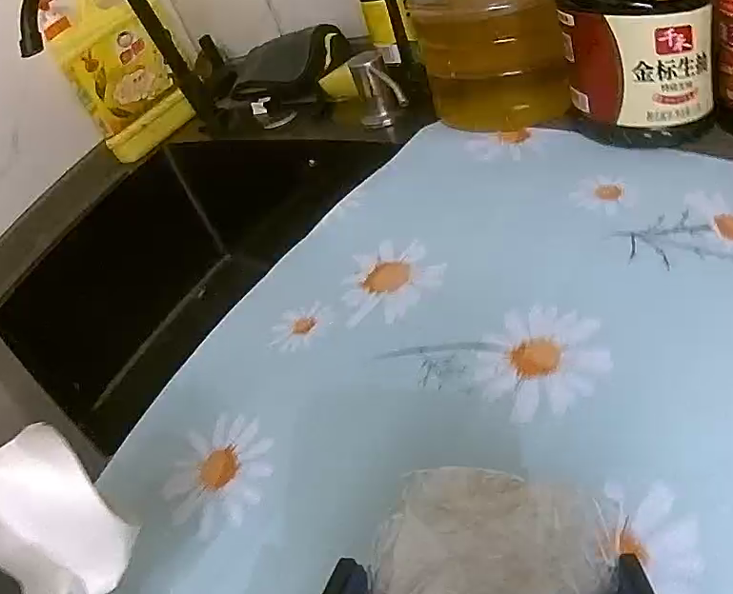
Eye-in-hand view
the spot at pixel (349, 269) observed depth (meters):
0.343
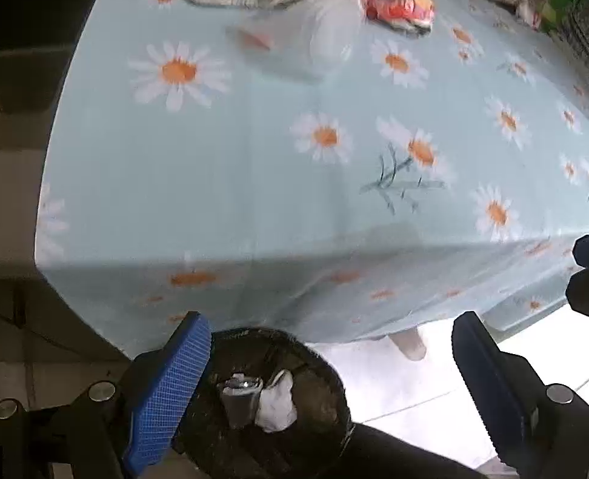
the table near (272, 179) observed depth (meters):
0.203
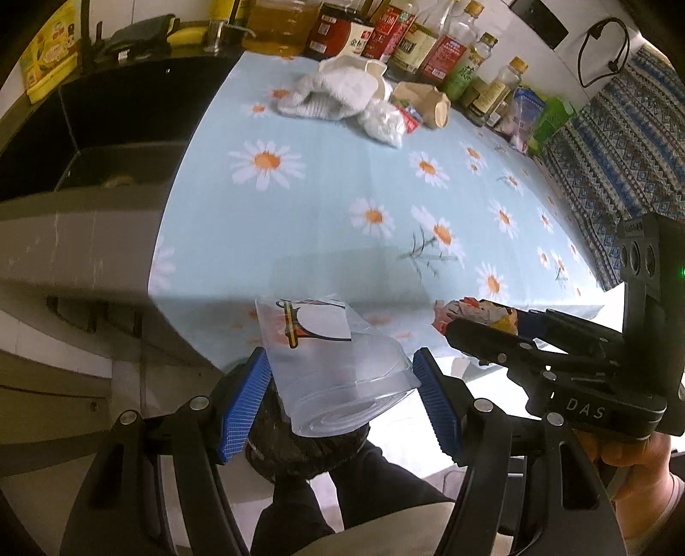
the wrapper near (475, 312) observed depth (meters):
0.142
